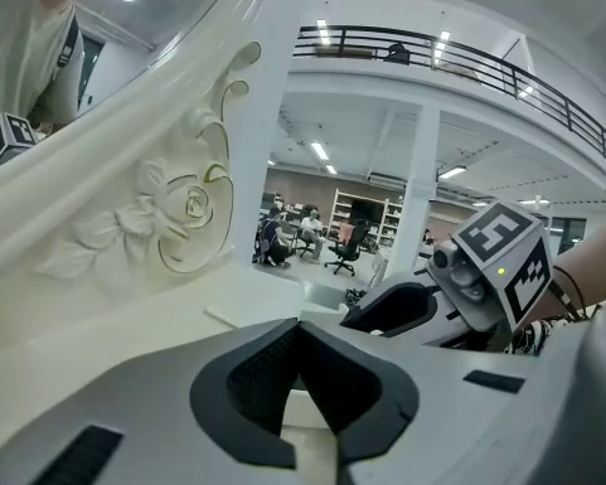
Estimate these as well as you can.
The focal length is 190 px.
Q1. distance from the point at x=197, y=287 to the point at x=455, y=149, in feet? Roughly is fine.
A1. roughly 14 feet

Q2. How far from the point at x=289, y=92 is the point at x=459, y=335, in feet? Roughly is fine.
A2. roughly 9 feet

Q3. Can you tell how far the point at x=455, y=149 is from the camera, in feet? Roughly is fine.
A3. roughly 9 feet

